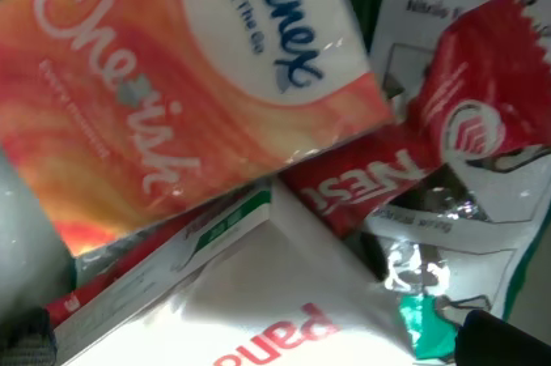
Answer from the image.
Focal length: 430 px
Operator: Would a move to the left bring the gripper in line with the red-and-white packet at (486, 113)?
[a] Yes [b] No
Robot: [b]
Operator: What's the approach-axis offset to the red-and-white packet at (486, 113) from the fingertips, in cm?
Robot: 2.2 centimeters
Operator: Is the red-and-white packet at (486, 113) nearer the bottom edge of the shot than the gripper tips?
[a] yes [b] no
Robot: [b]
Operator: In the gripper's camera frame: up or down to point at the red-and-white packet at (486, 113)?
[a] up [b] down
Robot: [a]
